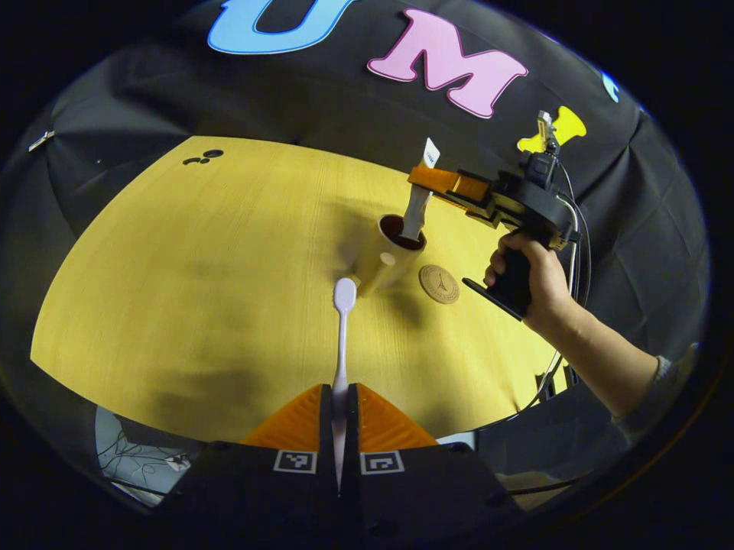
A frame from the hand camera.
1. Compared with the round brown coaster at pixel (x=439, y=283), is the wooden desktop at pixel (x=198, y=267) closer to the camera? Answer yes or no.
Yes
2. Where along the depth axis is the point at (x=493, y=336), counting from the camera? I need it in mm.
Around 425 mm.
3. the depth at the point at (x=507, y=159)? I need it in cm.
It's 58.2 cm away.
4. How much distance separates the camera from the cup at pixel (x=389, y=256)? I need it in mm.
Approximately 297 mm.
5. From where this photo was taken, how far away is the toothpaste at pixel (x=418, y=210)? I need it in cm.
That's 32.1 cm.
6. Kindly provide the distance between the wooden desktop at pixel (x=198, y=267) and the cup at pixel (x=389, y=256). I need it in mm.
I get 264 mm.
